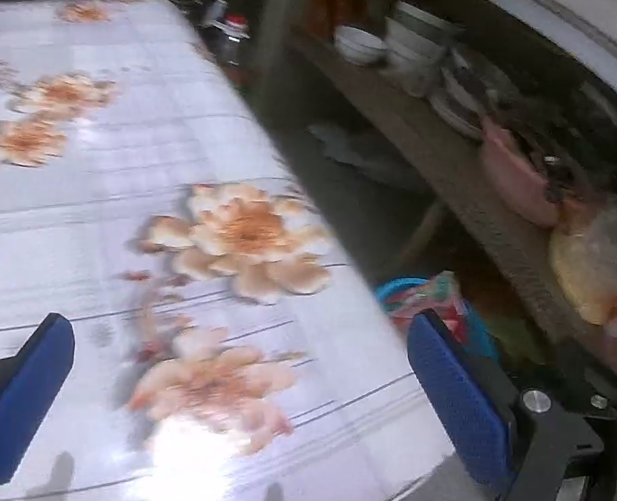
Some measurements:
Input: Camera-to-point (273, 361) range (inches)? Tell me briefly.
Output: About 9.4 inches.
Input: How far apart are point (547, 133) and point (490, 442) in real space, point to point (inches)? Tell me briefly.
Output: 35.6 inches
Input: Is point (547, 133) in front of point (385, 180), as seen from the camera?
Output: Yes.
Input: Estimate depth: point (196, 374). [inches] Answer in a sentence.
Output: I'd say 8.6 inches.
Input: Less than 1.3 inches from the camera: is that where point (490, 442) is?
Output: No.
